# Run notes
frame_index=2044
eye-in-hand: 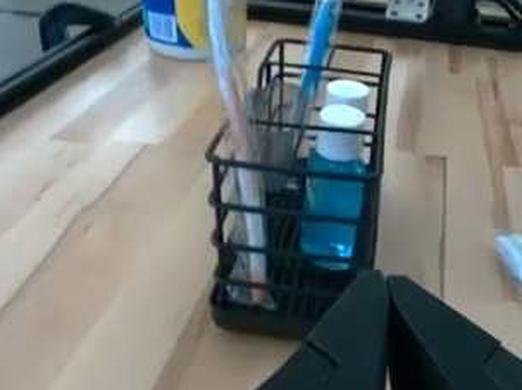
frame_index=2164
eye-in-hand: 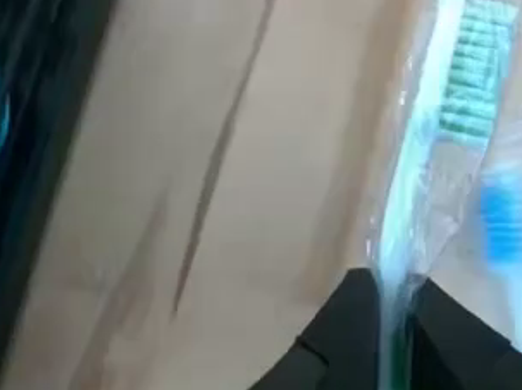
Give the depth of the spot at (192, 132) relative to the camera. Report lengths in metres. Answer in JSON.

{"answer_m": 0.179}

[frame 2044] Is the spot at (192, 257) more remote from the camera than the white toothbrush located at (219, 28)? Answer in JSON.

{"answer": true}

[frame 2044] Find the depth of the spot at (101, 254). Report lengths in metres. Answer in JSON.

{"answer_m": 0.345}

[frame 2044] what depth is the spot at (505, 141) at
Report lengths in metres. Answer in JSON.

{"answer_m": 0.457}

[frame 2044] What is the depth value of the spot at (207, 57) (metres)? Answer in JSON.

{"answer_m": 0.592}

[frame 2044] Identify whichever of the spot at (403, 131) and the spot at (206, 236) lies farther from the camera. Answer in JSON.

{"answer": "spot at (403, 131)"}

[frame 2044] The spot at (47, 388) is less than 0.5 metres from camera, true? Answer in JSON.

{"answer": true}

